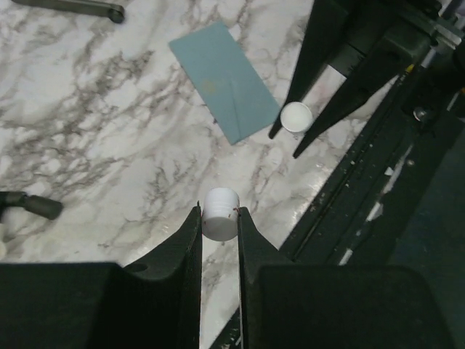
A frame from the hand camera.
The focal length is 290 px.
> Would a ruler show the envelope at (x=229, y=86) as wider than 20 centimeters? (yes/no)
No.
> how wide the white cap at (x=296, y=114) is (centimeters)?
1.8 centimeters.
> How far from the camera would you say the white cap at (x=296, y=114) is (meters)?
0.171 meters.
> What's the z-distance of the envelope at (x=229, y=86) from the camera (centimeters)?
49.8 centimeters.
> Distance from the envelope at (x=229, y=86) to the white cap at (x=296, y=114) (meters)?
0.352 meters.
